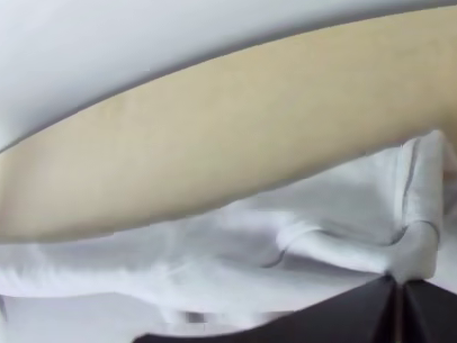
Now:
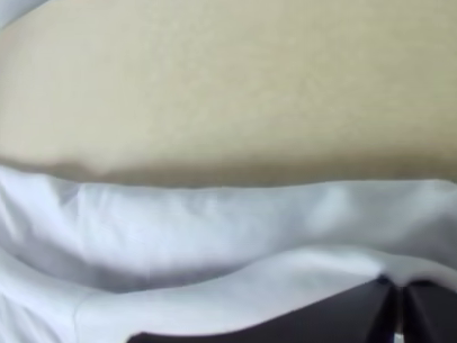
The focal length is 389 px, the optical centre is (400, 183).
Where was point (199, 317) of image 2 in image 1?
out of view
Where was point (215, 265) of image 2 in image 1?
hidden
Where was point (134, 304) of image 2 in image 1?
out of view
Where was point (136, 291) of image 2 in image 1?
out of view
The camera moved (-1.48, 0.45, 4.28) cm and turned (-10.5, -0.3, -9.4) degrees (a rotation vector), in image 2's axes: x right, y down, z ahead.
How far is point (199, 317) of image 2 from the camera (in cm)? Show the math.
In image 1: out of view, so can't triangulate
Depth by eye ≈ 13.8 cm
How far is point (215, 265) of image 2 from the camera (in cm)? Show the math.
In image 1: hidden, so can't triangulate
Depth by eye ≈ 14.3 cm
